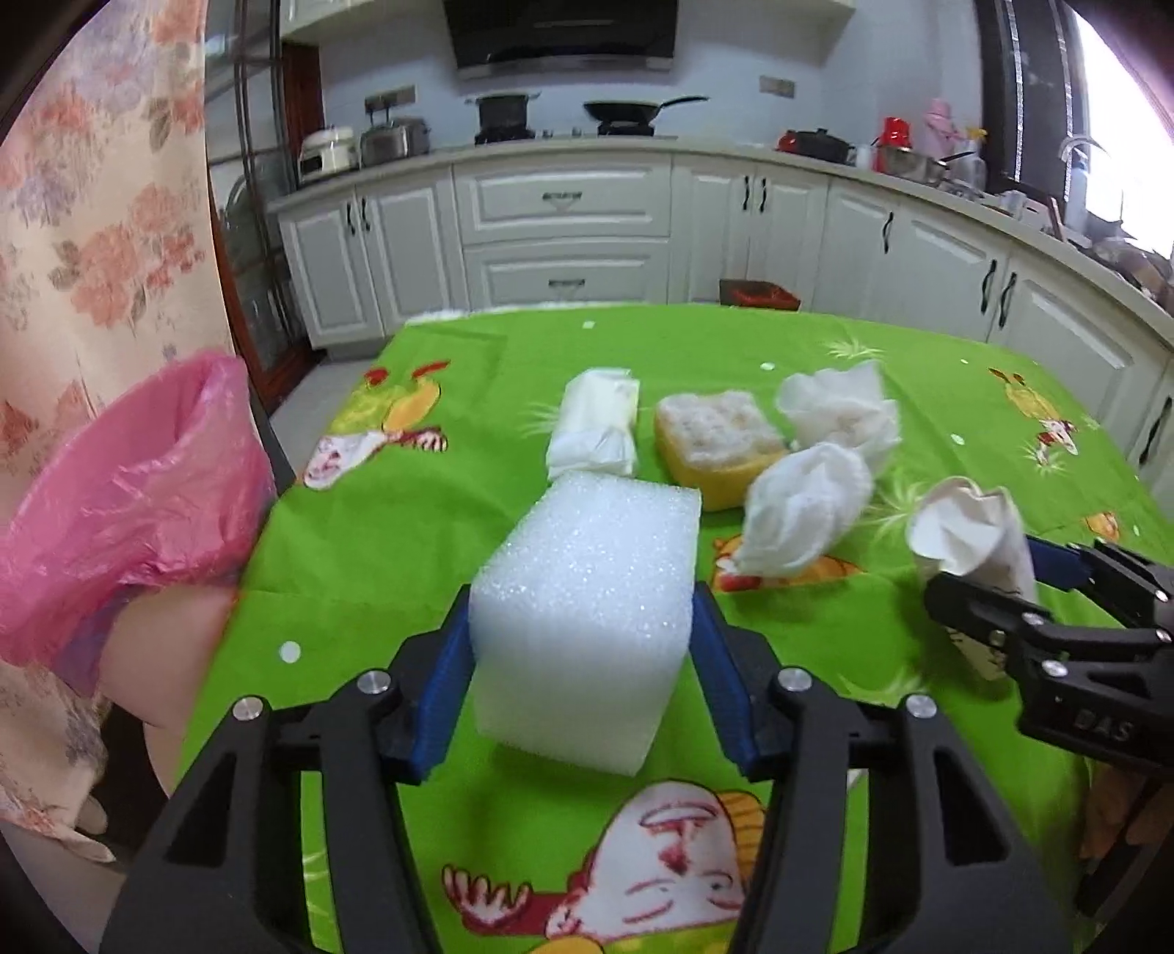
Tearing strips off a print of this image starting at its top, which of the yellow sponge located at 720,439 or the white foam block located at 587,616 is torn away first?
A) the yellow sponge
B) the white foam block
A) the yellow sponge
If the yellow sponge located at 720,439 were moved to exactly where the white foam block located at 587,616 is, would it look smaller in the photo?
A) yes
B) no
B) no
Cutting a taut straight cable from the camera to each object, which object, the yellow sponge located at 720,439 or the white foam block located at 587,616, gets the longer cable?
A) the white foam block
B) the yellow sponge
B) the yellow sponge
